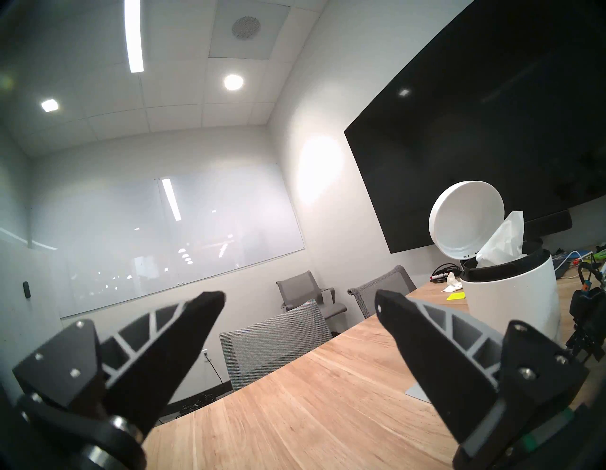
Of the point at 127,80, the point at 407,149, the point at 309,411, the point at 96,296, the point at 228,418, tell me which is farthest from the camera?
the point at 96,296

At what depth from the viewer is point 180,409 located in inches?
77.62

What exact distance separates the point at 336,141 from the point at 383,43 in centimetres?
81.3

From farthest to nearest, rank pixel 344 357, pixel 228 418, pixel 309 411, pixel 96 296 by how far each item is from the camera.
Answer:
pixel 96 296 > pixel 344 357 > pixel 228 418 > pixel 309 411

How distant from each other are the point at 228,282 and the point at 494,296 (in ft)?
7.944

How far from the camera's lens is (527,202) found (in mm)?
790

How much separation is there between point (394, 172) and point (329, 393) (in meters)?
1.222

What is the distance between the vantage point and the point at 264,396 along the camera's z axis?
0.641 metres

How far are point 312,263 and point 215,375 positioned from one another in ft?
5.319

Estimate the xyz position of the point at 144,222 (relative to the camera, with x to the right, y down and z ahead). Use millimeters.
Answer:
(-1644, -110, 2260)

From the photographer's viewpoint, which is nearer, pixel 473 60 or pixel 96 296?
pixel 473 60

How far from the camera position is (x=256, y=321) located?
2454 mm

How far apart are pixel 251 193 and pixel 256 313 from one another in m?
1.403

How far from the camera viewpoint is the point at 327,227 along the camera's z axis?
238.9 centimetres

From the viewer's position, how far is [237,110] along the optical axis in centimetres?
265.9

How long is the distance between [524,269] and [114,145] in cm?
334.5

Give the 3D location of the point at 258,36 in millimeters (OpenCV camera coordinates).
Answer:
(-376, -1721, 1786)

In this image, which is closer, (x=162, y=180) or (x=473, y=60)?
(x=473, y=60)

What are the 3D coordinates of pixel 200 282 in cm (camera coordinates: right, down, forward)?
(-105.5, 50.9, 233.5)

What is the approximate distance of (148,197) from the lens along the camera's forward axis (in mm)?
2335

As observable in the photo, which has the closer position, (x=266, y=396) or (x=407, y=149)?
(x=266, y=396)

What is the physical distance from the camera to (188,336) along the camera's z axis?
8.2 centimetres

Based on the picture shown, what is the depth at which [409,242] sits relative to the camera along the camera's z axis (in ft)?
4.574
